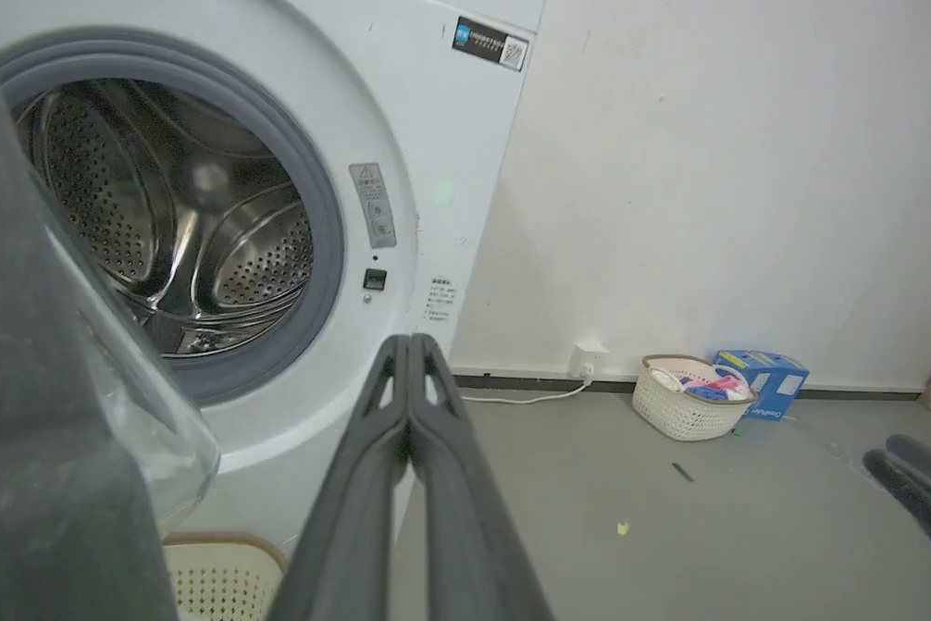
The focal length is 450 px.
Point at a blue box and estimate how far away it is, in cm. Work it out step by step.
Position in the image: (775, 373)
Endpoints: (753, 417), (763, 352)
Span in pixels = sqrt((763 - 753)^2 + (417 - 352)^2) = 66 px
Physical span ≈ 20.9 cm
Depth = focal length * physical span / span in pixels = 450 * 20.9 / 66 = 142.5 cm
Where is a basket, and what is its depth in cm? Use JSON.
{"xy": [693, 419], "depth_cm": 118.6}
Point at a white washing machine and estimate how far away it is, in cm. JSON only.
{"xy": [302, 118], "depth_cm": 37.5}
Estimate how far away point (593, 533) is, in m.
0.859
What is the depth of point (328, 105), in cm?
37.4
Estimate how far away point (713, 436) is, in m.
1.239
